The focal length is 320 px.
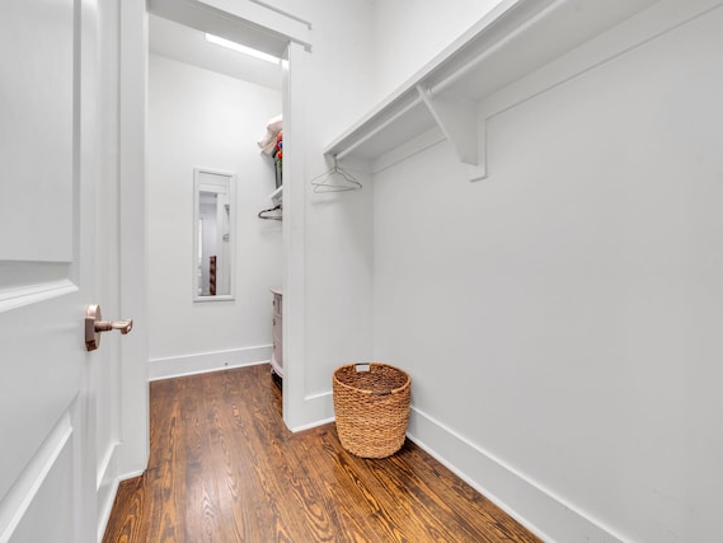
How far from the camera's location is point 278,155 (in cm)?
264

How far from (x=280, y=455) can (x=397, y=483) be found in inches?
22.4

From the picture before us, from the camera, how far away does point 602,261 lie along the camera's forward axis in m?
0.94

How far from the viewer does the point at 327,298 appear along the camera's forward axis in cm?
187

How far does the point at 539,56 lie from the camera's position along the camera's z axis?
1017 millimetres

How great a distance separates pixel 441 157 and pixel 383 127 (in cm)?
30

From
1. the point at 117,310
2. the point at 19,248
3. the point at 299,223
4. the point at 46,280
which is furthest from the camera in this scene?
the point at 299,223

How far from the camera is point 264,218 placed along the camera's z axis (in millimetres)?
2961

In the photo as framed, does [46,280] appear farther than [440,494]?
No

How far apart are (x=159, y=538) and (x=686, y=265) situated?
1770mm

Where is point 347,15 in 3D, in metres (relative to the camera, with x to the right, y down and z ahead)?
(-0.08, -1.56, 1.96)

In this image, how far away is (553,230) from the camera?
3.49 feet

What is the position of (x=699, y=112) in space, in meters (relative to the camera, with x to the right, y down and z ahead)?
(0.82, -0.38, 0.77)

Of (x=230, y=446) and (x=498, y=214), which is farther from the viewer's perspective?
(x=230, y=446)

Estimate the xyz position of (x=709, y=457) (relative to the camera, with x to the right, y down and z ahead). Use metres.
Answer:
(0.83, 0.44, 0.76)

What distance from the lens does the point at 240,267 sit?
290 cm

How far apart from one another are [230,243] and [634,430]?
9.29ft

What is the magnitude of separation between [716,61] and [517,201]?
0.55 metres

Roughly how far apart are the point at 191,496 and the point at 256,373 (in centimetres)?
143

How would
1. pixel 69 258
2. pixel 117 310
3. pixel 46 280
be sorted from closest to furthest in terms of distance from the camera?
pixel 46 280
pixel 69 258
pixel 117 310

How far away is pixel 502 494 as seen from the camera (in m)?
1.20

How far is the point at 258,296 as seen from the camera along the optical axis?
117 inches

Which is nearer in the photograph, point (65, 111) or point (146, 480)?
point (65, 111)
